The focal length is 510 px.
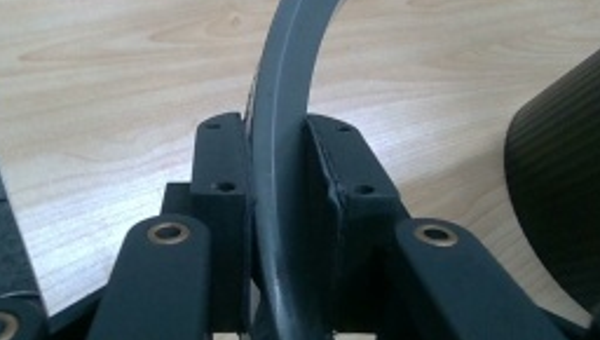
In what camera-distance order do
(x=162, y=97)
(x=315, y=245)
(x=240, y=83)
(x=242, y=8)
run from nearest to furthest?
(x=315, y=245) → (x=162, y=97) → (x=240, y=83) → (x=242, y=8)

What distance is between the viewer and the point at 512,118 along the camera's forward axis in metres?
0.413

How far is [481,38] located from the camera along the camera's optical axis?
1.446 feet

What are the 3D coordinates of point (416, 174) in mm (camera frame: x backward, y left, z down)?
(-347, -75, 3)

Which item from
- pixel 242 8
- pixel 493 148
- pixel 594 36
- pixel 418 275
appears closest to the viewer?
pixel 418 275

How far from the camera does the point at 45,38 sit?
10.82 inches

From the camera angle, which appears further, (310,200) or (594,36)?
(594,36)

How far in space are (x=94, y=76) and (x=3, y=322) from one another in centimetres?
24.5

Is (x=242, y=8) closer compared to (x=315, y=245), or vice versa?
(x=315, y=245)

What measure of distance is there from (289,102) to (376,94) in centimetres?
26.7

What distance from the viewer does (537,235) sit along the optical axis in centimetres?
35.8

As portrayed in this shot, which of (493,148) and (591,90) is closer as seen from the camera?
(591,90)

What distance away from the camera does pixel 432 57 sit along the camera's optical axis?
1.327ft

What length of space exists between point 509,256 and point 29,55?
12.69 inches

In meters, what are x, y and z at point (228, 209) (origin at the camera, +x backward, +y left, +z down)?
(-0.081, 0.012, 0.006)

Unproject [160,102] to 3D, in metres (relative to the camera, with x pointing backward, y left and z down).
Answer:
(-0.289, 0.082, -0.040)

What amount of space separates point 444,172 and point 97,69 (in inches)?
9.22

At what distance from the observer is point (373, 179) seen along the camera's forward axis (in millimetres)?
86

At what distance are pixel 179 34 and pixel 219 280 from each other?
26.1cm

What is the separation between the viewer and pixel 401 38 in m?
0.398

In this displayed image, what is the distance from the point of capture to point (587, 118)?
33.6 cm

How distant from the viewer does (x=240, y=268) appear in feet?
0.274

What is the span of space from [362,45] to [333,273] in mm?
315
